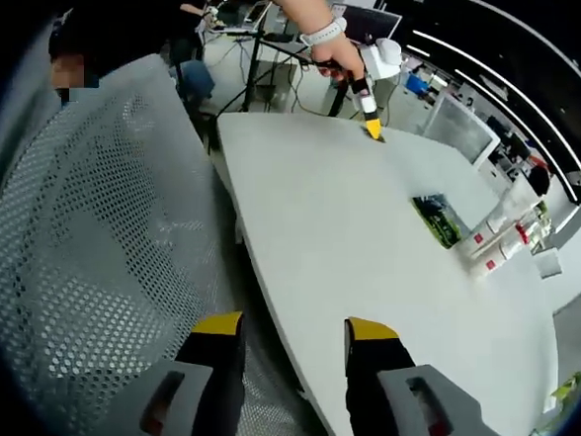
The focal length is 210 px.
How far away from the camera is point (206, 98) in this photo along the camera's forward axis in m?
1.268

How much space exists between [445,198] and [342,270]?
36.1 centimetres

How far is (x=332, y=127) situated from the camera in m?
0.426

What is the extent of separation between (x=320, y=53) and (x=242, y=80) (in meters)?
1.437

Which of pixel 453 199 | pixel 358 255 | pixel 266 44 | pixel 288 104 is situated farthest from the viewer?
pixel 288 104

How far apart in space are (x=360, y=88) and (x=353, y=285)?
0.328 metres

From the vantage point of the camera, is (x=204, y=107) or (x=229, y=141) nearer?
(x=229, y=141)

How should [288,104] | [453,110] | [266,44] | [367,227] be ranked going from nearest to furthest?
[367,227]
[266,44]
[453,110]
[288,104]

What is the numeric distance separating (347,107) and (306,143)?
297.8 centimetres

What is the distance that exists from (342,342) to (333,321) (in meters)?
0.022

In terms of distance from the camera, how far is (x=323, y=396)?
12.4 centimetres

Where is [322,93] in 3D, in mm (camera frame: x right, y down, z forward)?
(294, -1173, 1699)

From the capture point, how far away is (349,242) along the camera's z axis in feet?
0.768

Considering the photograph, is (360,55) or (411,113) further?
(411,113)

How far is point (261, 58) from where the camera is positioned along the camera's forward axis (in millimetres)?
1256

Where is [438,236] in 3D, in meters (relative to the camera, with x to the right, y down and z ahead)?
(0.245, 0.030, 0.284)

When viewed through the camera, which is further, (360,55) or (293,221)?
(360,55)

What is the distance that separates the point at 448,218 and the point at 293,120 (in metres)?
0.372

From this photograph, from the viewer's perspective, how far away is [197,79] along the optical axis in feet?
3.524

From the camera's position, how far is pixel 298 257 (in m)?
0.206

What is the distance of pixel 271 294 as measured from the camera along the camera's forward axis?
0.176 meters

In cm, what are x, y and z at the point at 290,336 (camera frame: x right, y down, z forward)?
(0.0, 9.9, 15.5)

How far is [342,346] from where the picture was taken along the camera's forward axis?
0.516 ft
